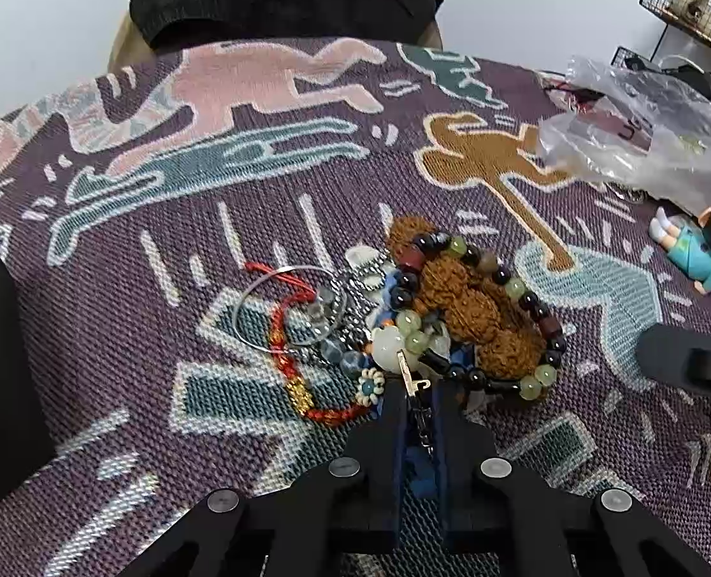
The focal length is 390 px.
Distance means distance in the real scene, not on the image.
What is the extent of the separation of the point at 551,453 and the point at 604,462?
29mm

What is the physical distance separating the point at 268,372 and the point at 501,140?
0.270 metres

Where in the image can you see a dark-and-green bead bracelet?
(541, 311)

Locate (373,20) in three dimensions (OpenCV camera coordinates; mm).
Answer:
(10, -373, 455)

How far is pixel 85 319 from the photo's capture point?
15.9cm

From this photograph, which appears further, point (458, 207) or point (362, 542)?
point (458, 207)

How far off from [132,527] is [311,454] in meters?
0.078

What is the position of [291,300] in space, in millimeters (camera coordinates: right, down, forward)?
(-29, 5, 179)

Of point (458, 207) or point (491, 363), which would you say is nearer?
point (491, 363)

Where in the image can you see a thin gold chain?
(416, 387)

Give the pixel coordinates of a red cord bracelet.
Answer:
(285, 362)

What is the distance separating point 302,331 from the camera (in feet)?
0.556

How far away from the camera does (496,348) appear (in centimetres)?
12.0

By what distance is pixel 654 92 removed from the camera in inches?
11.32

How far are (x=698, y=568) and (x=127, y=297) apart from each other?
0.223 metres

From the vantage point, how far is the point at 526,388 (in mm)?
118

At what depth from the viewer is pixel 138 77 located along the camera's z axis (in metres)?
0.279

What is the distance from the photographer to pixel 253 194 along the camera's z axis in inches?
8.80

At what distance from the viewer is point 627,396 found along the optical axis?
157 millimetres

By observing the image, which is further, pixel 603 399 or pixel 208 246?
pixel 208 246

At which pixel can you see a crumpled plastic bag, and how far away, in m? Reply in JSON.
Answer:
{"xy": [655, 134], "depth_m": 0.233}

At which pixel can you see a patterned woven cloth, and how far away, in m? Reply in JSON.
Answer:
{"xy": [285, 204], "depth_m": 0.222}
